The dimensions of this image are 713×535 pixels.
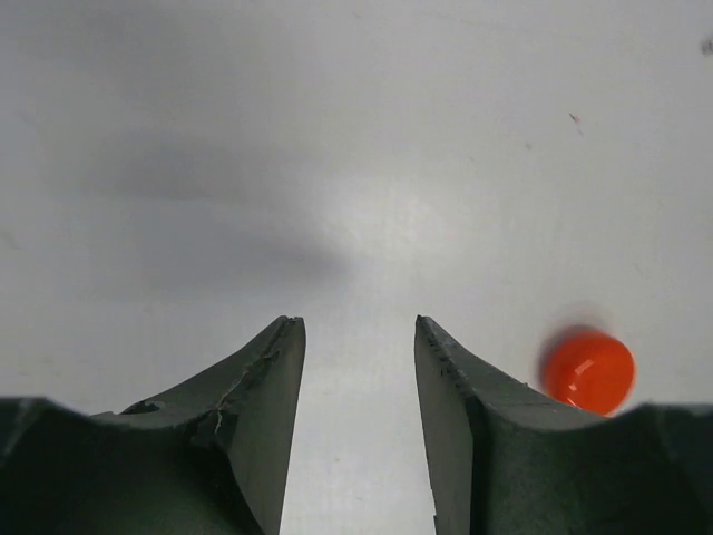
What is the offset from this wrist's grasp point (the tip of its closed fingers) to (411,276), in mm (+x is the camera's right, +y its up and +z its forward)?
(26, 16, 58)

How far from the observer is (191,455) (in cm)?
5.6

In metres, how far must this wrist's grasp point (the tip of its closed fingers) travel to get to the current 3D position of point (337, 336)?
0.06

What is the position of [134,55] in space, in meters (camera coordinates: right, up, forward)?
(-0.081, 0.079, 0.158)

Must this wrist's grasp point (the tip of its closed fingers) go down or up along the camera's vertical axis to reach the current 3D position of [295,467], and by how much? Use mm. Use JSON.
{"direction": "down", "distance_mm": 79}

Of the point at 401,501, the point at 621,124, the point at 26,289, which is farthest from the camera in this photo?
the point at 401,501

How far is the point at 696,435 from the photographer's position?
0.03m

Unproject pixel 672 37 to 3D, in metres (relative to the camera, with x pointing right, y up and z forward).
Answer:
(0.155, 0.115, 0.213)

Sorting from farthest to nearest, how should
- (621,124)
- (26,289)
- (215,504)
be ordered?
(621,124) > (26,289) > (215,504)

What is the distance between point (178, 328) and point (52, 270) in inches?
2.04

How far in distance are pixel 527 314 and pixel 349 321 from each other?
9.7 centimetres

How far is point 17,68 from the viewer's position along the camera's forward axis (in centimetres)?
15.0

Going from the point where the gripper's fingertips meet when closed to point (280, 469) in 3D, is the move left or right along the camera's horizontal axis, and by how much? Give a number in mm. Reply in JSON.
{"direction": "left", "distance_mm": 20}

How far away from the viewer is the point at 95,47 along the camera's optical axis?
0.15 meters

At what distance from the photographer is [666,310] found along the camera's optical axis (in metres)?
0.26

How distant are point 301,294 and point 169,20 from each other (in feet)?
0.38

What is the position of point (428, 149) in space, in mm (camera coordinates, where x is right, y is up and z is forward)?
(32, 54, 195)

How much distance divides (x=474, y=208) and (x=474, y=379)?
0.434 ft

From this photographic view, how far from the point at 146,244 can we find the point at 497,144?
0.16 m

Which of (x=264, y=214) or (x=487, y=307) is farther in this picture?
(x=487, y=307)

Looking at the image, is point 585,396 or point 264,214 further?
point 585,396

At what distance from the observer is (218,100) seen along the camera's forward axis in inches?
6.63

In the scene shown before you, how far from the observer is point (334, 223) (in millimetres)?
191

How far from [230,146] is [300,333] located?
8.1cm

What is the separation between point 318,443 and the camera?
21.5 centimetres

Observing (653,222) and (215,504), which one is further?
(653,222)

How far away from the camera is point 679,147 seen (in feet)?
0.75
